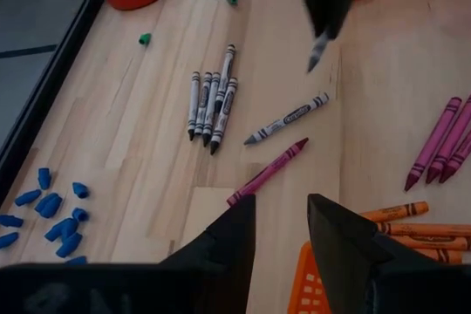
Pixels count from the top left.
In the camera's frame, what displacement brings the grey crayon at x=320, y=100 to where the magenta crayon at x=452, y=108 is? Give left/right, up/down and forward/back. Answer in inches. No need to be exact. Positive means right and up and forward. Answer: [+4, -1, -2]
Horizontally in the photo, is the path from the magenta crayon at x=452, y=108 to the pink crayon at x=271, y=169 to the right or to the left? Answer: left
Direction in the image for moving the grey crayon at x=320, y=100 to the pink crayon at x=271, y=169? Answer up or down. Answer: down
